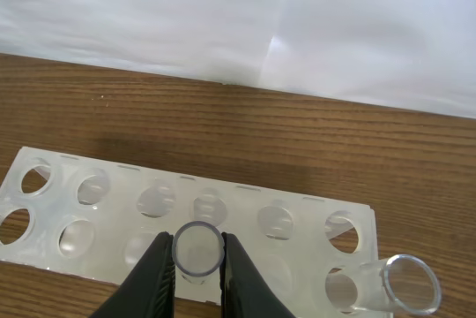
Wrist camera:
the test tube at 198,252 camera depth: 8.8 cm
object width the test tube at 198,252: 1.6 cm
